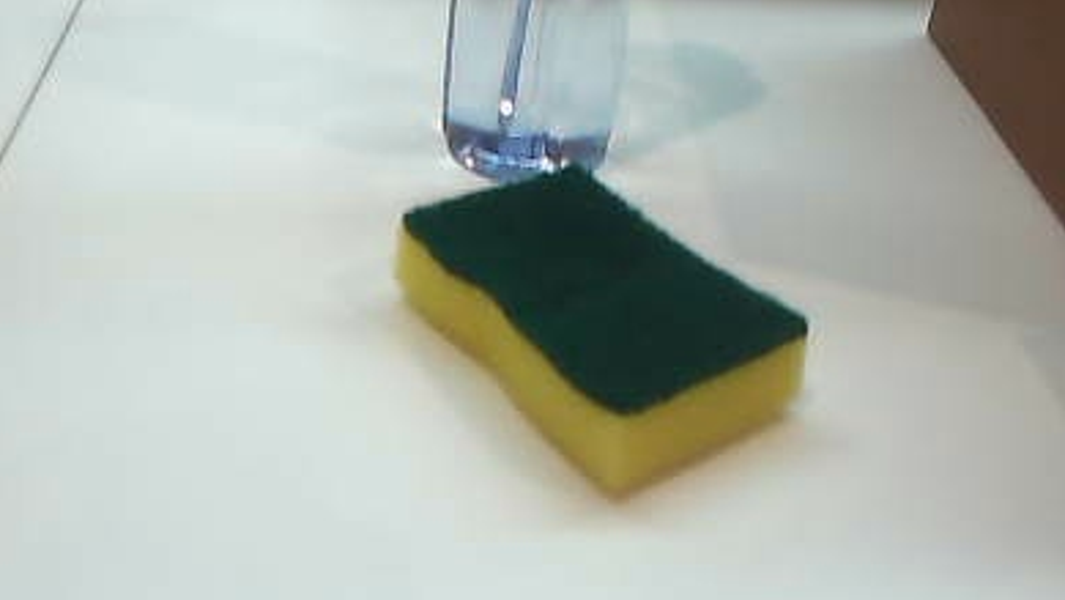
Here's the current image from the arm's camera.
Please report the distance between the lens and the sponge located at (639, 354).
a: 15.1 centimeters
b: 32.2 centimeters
b
